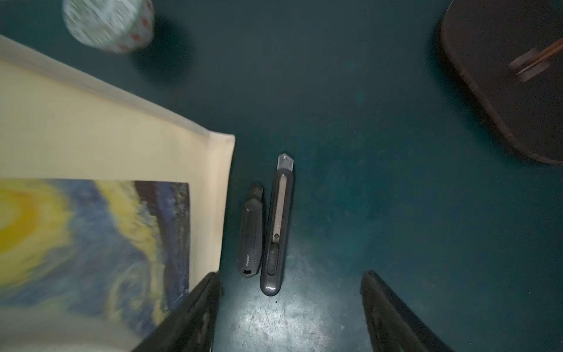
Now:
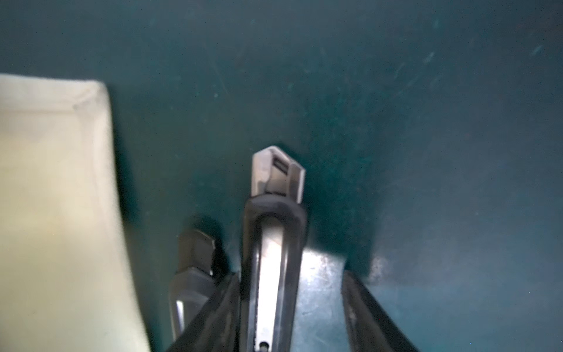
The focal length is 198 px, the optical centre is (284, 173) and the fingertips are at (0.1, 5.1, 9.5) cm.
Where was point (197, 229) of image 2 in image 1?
[255, 186]
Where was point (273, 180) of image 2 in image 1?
[284, 164]
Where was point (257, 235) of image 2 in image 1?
[278, 181]
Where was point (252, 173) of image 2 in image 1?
[278, 162]
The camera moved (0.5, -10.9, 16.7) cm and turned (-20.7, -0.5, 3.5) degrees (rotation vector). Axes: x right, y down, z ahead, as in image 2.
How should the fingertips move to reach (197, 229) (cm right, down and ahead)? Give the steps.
Same point in image 1: (255, 186)
Lens distortion: small
With the camera's turn undone = (255, 186) rotated by (20.7, 0.5, -3.5) degrees = (254, 115)
Parallax in y = 115 - 229 = -114 px
Pixels from centre = 115 - 173 = -58 px
Depth = (focal length · move down - pixels from centre · move ahead) / parallax = (198 · (-10.9) - (-58) · 16.7) / (-114) = (-2158.2 - (-968.6)) / (-114) = -1189.6 / (-114) = 10.4 cm
Right of the camera ≈ -4.6 cm
Down from the camera ≈ 2.7 cm
Offset = (right, down, depth) - fingertips = (-4.6, 2.7, 10.4) - (0.1, 5.1, 9.5) = (-4.7, -2.4, 0.9) cm
Is that point where the fingertips would close? no
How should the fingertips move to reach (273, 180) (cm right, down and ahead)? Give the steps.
Same point in image 1: (284, 164)
Lens distortion: small
With the camera's turn undone = (284, 164) rotated by (20.7, 0.5, -3.5) degrees = (283, 88)
Parallax in y = 88 - 180 = -92 px
Pixels from centre = 88 - 173 = -85 px
Depth = (focal length · move down - pixels from centre · move ahead) / parallax = (198 · (-10.9) - (-85) · 16.7) / (-92) = (-2158.2 - (-1419.5)) / (-92) = -738.7 / (-92) = 8.0 cm
Right of the camera = (x - centre x) · depth / focal length = (273 - 284) · 8.0 / 198 = -0.4 cm
Down from the camera = (y - centre y) · depth / focal length = (180 - 173) · 8.0 / 198 = 0.3 cm
Offset = (right, down, depth) - fingertips = (-0.4, 0.3, 8.0) - (0.1, 5.1, 9.5) = (-0.5, -4.8, -1.5) cm
Is that point where the fingertips would close? no
